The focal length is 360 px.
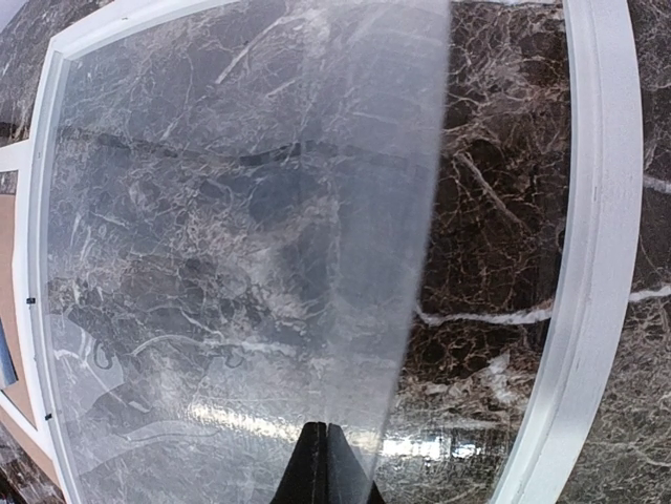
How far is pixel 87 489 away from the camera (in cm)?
22.7

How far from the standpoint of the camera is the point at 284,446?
0.143m

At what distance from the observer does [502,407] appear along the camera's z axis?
0.361 ft

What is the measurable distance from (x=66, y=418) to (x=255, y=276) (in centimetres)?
23.7

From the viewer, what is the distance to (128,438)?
0.613 ft

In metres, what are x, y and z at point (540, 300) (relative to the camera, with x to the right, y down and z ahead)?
(0.071, 0.016, 0.104)

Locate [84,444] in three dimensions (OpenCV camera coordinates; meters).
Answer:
(-0.194, 0.153, 0.214)

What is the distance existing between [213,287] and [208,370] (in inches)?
1.59

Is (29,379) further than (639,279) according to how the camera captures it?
Yes

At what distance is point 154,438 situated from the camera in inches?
6.95

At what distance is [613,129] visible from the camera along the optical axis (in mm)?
87

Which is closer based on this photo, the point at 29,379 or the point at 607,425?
the point at 607,425

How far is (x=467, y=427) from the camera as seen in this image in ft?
0.377

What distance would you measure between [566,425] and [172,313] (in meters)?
0.175

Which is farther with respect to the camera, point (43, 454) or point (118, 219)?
point (43, 454)

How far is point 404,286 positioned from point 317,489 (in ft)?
0.243

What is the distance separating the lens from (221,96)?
0.143 m
